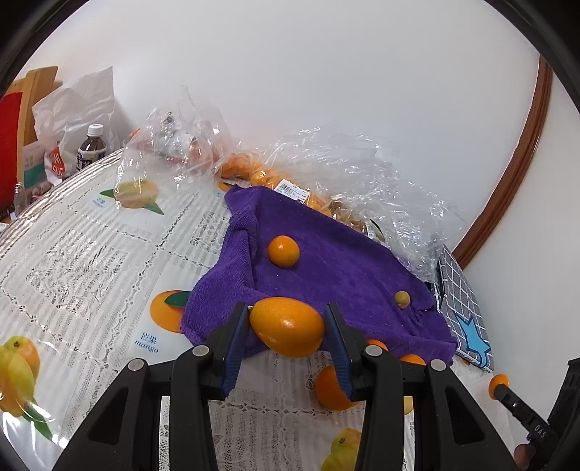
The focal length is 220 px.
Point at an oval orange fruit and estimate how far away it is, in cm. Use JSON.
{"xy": [286, 324], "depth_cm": 10.3}
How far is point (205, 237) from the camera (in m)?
0.230
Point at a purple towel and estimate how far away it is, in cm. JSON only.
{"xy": [343, 267], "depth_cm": 32.0}
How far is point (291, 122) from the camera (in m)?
0.418
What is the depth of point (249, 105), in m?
0.392
